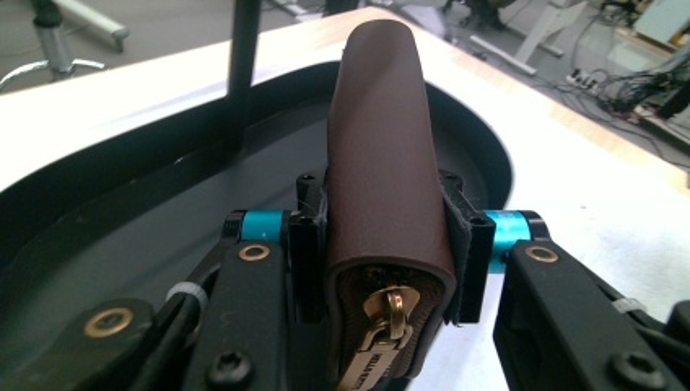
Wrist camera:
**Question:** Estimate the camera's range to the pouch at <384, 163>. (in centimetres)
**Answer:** approx. 9 centimetres

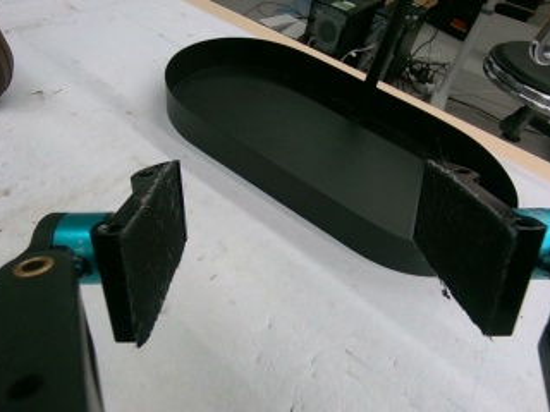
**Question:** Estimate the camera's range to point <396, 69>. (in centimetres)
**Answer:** approx. 169 centimetres

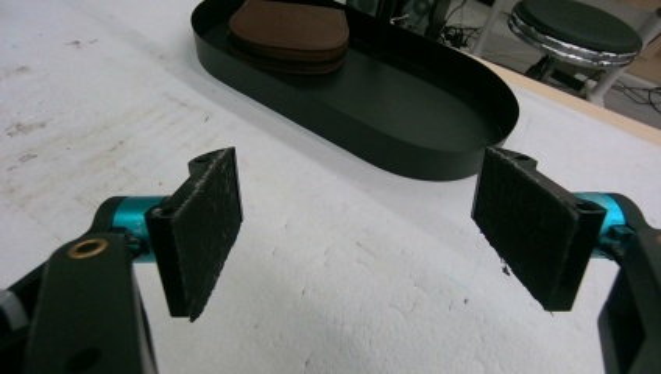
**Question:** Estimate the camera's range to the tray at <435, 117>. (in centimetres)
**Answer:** approx. 29 centimetres

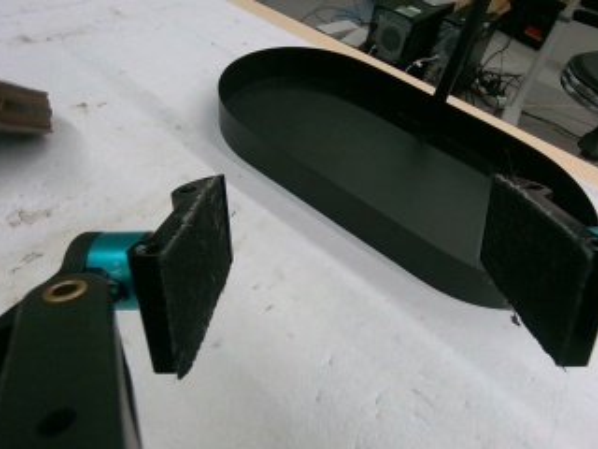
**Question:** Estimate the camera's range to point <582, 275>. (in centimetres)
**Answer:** approx. 7 centimetres

